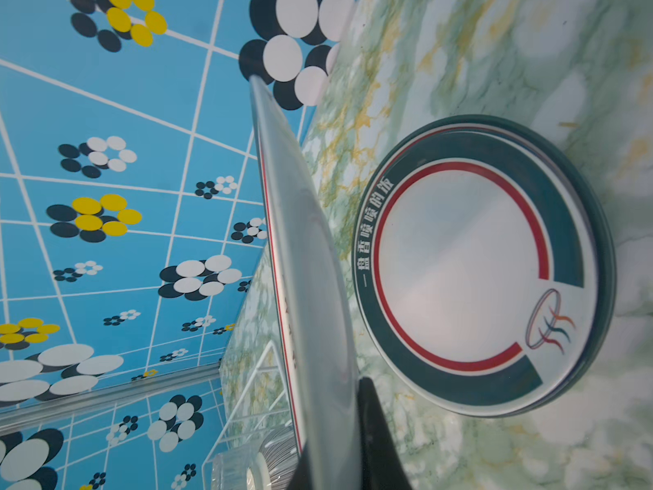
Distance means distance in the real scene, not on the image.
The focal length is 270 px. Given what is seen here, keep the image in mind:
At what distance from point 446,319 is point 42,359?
2.867 ft

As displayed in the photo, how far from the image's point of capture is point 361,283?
10.55 inches

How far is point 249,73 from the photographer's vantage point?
0.387m

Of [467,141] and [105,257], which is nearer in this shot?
[467,141]

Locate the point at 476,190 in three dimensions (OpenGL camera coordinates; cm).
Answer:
(10.2, 3.5, -17.7)

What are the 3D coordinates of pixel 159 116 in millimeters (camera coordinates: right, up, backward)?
(-231, 168, -391)

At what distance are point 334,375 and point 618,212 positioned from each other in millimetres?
174

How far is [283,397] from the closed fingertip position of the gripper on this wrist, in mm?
467

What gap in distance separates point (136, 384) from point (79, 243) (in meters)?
0.581

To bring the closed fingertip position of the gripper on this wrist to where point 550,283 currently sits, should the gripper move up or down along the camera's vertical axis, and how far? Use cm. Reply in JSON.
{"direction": "up", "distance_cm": 2.8}

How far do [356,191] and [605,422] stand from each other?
0.269 meters

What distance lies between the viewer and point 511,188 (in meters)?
0.158

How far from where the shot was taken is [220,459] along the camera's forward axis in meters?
0.064

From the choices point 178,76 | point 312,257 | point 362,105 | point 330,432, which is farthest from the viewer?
point 178,76

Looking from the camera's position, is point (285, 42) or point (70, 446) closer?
point (285, 42)

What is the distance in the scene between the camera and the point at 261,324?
1.988 feet

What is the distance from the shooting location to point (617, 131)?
0.137 metres

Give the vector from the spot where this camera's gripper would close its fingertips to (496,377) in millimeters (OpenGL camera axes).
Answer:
(101, -29, -70)

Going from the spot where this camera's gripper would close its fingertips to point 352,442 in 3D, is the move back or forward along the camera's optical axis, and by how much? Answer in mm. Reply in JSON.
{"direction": "back", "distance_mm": 23}

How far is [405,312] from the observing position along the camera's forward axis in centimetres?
23.7

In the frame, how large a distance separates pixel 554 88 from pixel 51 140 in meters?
0.539

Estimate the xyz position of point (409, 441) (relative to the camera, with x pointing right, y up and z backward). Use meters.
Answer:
(0.081, -0.178, -0.264)

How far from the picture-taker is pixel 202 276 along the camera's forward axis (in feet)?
2.172

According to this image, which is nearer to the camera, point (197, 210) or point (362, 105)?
point (362, 105)

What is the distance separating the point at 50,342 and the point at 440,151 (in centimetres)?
84.4

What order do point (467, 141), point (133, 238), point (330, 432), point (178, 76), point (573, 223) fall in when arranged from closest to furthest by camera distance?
point (330, 432) < point (573, 223) < point (467, 141) < point (178, 76) < point (133, 238)

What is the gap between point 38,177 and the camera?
39.7cm
